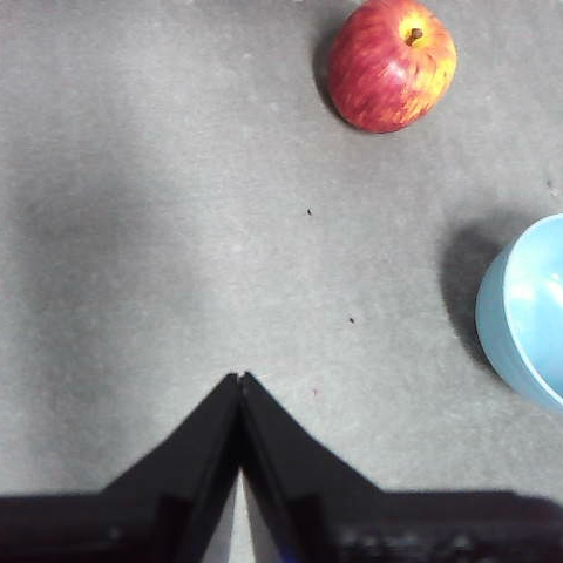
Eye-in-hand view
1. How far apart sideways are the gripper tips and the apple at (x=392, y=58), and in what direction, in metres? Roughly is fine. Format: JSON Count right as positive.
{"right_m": 0.09}
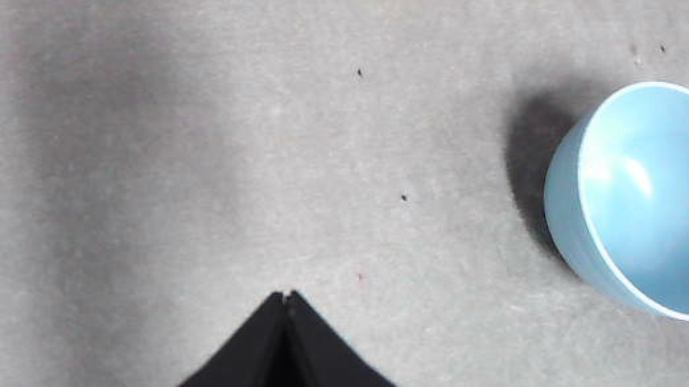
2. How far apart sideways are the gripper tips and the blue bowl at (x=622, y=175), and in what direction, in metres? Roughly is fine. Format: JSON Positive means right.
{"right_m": 0.20}
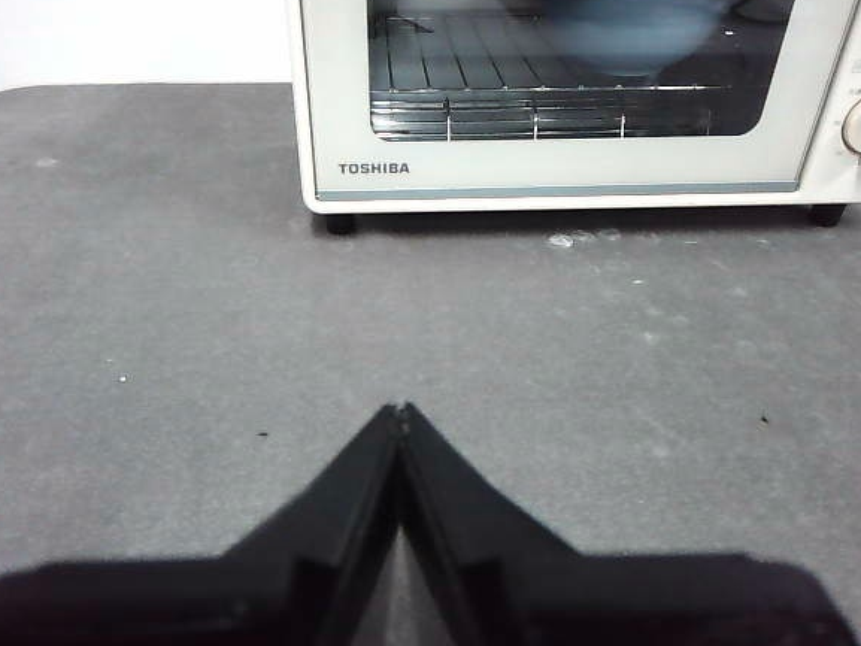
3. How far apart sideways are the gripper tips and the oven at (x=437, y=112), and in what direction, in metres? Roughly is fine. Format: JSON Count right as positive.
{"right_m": 0.02}
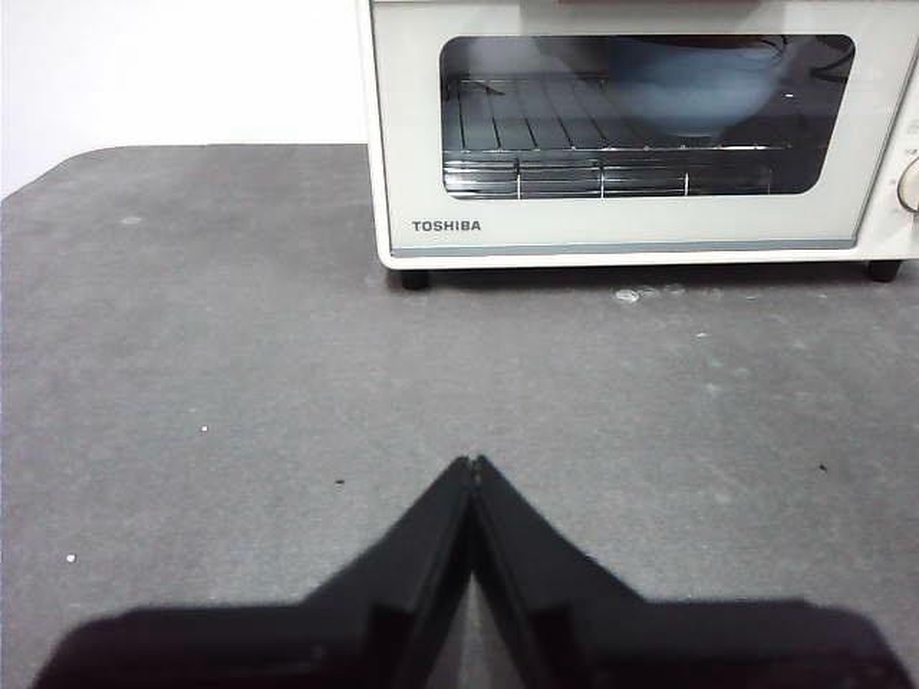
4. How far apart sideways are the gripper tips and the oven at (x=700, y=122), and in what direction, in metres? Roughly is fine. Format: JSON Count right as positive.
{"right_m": 0.13}
